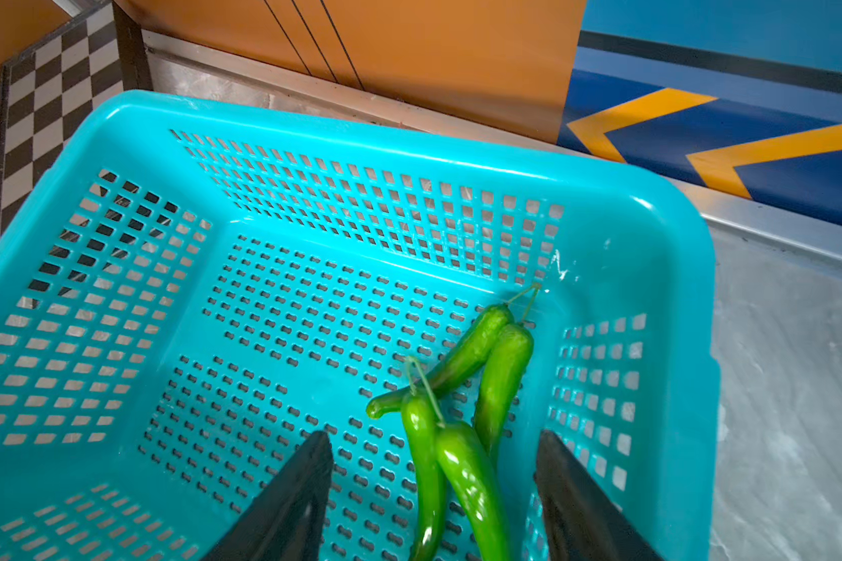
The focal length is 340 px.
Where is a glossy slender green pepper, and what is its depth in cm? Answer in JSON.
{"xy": [463, 459], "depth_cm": 17.4}
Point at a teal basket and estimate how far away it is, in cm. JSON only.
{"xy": [217, 278], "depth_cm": 28.4}
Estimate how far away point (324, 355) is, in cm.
24.3
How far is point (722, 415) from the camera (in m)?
0.187
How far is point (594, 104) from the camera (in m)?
0.235
